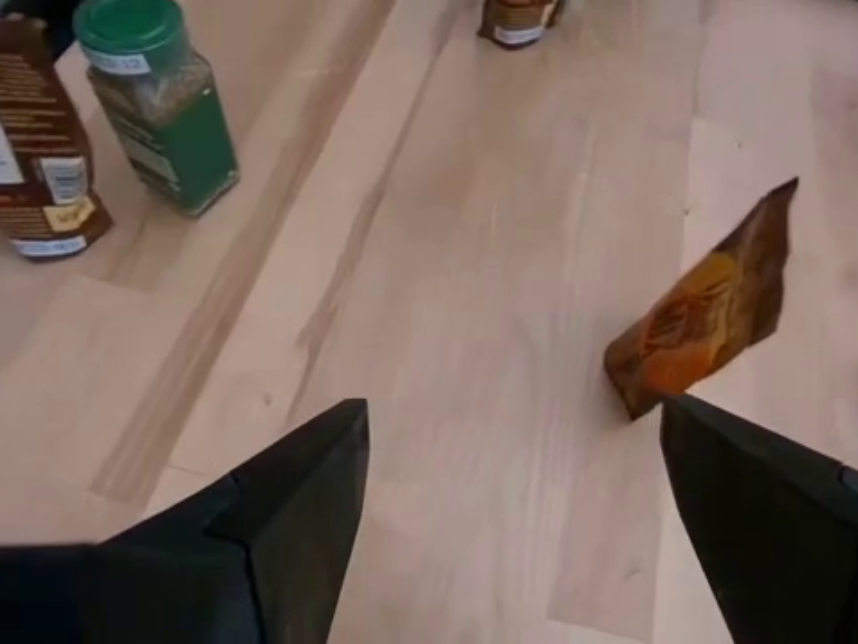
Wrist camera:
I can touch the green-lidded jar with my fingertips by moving 14.3 centimetres left, 6.8 centimetres up and 17.7 centimetres forward.
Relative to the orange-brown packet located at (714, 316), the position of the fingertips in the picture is lower.
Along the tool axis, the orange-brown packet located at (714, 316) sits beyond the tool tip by 13.5 centimetres.
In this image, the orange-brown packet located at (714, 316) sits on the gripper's right.
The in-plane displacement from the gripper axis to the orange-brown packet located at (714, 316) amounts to 9.9 centimetres right and 2.9 centimetres down.
